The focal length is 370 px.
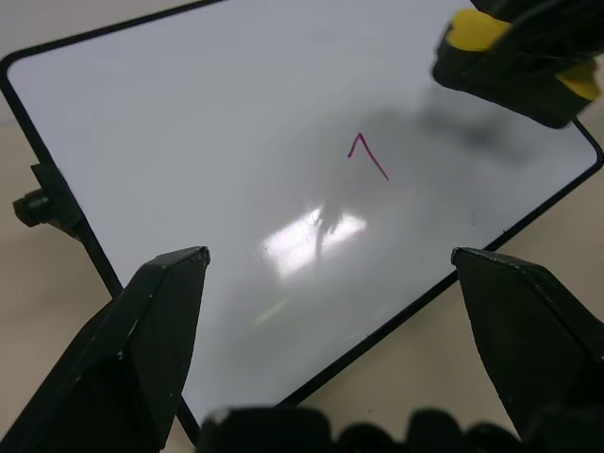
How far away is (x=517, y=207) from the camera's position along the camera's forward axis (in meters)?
0.205

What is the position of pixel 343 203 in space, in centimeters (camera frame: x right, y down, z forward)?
(2.0, -1.2, 18.3)

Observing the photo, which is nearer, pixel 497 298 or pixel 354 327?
pixel 497 298

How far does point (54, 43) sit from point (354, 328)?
7.87 inches

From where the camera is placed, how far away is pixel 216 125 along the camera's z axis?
0.183 meters

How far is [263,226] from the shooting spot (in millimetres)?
171

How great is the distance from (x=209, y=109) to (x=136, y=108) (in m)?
0.035

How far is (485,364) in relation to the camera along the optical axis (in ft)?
0.287

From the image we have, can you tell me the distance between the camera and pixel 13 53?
174mm

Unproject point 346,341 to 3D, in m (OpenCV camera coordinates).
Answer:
(0.019, 0.049, 0.160)

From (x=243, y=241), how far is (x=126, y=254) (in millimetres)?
49

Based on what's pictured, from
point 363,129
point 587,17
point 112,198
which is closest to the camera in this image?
point 587,17

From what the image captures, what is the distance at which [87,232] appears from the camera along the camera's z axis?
0.157 metres

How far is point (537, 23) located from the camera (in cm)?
12.9

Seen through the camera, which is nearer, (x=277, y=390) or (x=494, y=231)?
(x=277, y=390)

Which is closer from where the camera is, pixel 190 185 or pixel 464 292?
pixel 464 292

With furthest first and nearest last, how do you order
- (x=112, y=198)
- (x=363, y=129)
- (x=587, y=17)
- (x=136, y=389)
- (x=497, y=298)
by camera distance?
(x=363, y=129)
(x=112, y=198)
(x=587, y=17)
(x=497, y=298)
(x=136, y=389)

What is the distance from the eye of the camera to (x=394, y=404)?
15.6 cm

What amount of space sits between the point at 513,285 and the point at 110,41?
8.36 inches

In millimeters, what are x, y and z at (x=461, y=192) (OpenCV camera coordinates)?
(86, -19, 200)

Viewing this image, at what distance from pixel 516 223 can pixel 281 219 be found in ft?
0.422

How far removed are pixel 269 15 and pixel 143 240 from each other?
15.0 cm

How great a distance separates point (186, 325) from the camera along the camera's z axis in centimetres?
8.4
